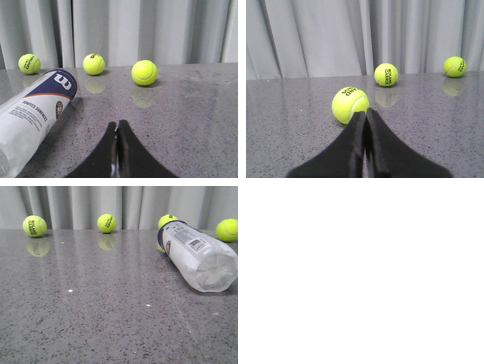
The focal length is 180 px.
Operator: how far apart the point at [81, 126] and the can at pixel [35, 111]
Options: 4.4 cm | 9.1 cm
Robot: 9.1 cm
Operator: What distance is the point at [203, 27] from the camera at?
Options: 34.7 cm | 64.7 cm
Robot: 64.7 cm
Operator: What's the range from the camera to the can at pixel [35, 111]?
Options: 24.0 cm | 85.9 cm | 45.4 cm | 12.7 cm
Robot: 24.0 cm
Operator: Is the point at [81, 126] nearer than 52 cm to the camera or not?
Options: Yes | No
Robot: Yes
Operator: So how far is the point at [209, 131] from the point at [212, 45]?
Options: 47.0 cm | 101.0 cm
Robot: 47.0 cm
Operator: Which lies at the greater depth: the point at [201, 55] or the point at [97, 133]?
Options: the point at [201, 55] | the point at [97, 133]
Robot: the point at [201, 55]
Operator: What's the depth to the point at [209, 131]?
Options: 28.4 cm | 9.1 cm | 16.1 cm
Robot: 28.4 cm
